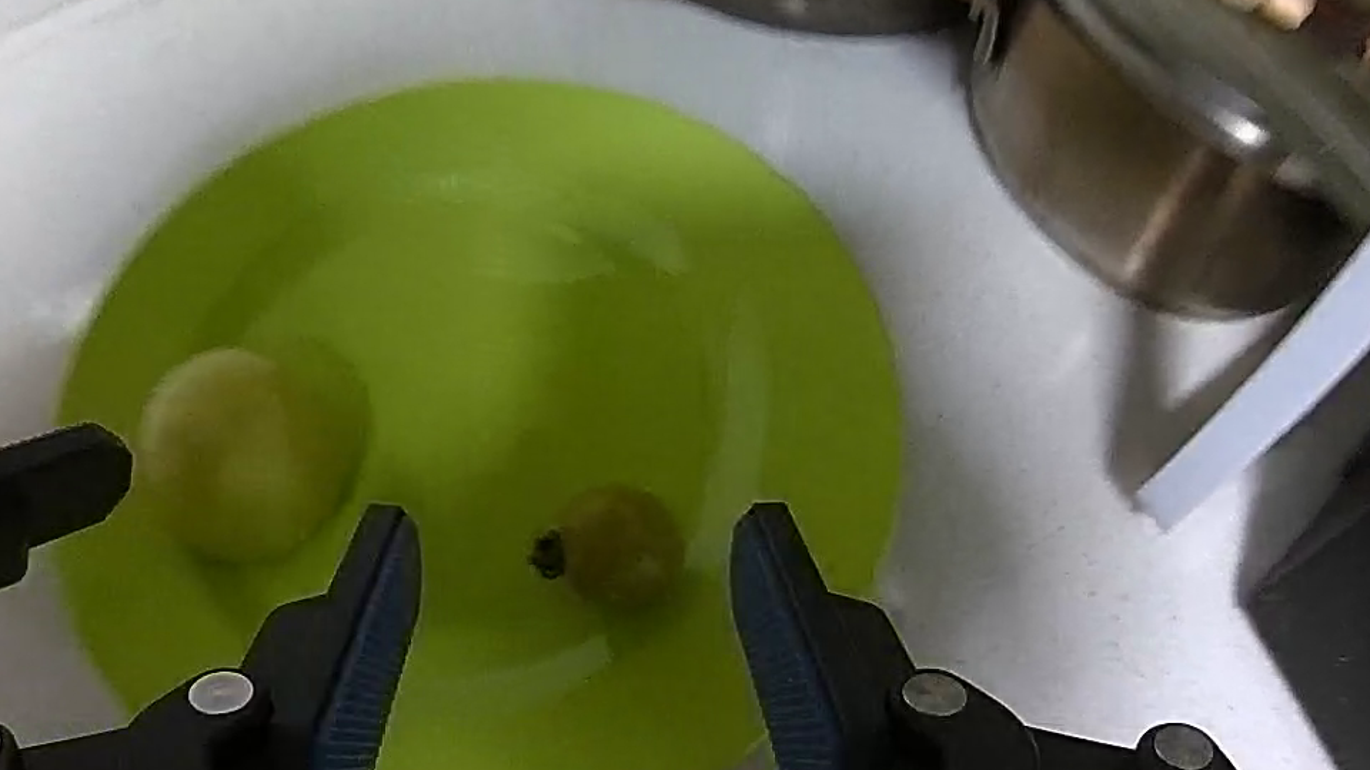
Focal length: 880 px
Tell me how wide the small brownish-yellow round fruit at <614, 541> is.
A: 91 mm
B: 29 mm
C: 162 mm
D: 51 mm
B
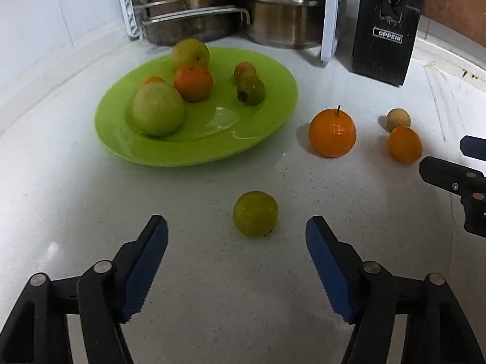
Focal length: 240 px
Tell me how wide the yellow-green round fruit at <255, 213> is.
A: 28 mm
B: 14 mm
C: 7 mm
A
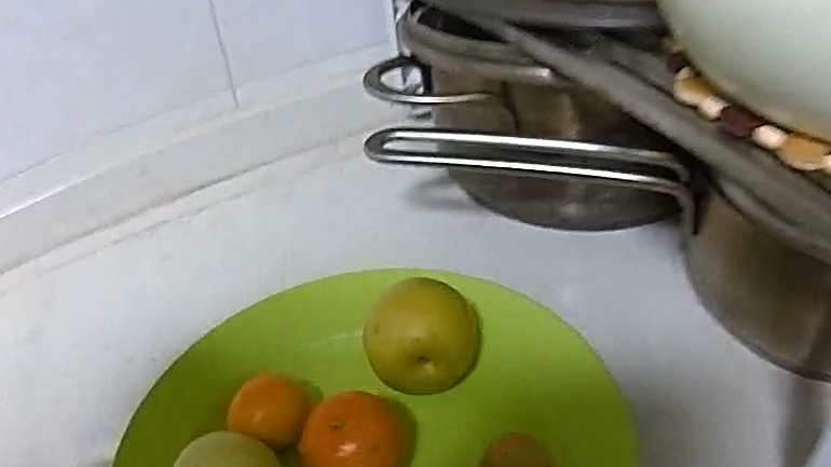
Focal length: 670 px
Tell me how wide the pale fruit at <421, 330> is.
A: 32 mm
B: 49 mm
B
